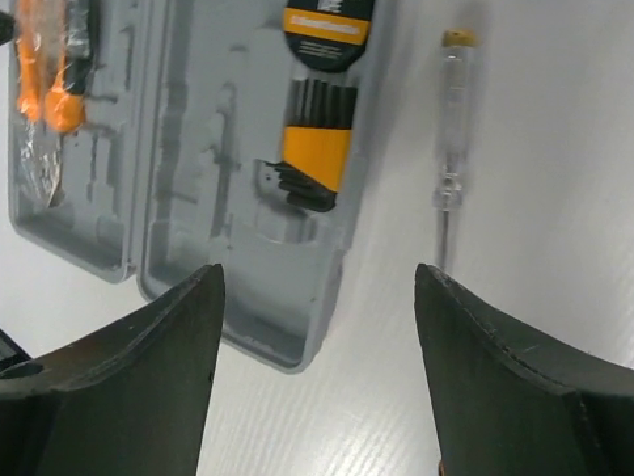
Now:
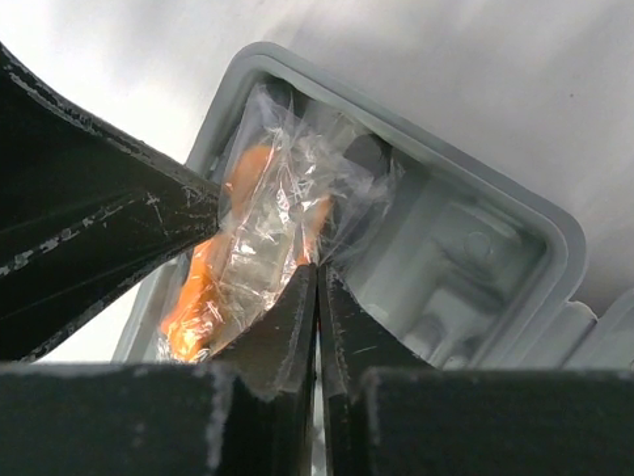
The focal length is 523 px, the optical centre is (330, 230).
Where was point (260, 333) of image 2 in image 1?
on the gripper
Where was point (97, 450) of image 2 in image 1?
on the gripper
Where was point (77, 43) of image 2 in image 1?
out of view
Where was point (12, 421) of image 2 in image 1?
on the gripper
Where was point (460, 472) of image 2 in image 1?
on the gripper
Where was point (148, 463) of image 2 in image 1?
on the gripper
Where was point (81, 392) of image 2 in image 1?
on the gripper
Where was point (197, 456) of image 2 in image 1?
on the gripper
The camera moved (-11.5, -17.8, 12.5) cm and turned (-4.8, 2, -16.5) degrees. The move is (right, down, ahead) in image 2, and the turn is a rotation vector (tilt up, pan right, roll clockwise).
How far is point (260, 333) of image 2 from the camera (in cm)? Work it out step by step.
In image 1: it moves with the camera, so can't triangulate
Estimated depth: about 9.6 cm
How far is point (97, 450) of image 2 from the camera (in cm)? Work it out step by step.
In image 1: it moves with the camera, so can't triangulate
Estimated depth: about 3.3 cm
